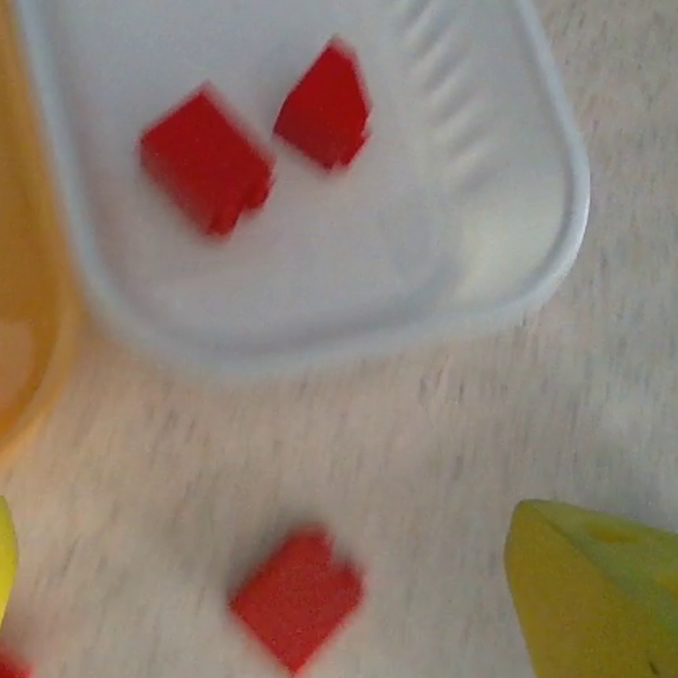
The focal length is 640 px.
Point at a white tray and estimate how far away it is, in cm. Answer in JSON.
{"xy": [512, 258], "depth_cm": 21.8}
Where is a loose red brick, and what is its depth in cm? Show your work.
Location: (295, 595)
Edge pixels: (257, 641), (338, 556)
Size in pixels = √((338 - 257)² + (641 - 556)²) = 117 px
Physical size ≈ 3.8 cm
Depth = focal length × physical size / size in pixels = 640 × 3.8 / 117 = 20.8 cm
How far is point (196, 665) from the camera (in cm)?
21.8
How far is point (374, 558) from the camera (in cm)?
23.3
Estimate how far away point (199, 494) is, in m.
0.229
